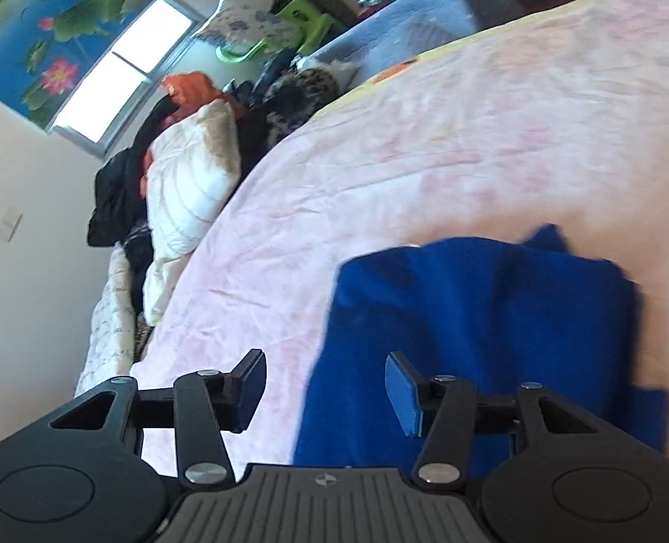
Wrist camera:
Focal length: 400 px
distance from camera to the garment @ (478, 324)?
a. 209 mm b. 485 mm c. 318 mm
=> a
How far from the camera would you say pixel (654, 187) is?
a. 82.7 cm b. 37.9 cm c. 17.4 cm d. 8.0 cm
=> c
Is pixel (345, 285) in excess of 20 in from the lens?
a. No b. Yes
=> a
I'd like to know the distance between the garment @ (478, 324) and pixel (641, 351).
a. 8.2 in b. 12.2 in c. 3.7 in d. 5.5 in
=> c
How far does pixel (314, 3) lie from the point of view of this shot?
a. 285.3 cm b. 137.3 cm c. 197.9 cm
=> c
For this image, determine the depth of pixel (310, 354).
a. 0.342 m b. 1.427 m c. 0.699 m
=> a
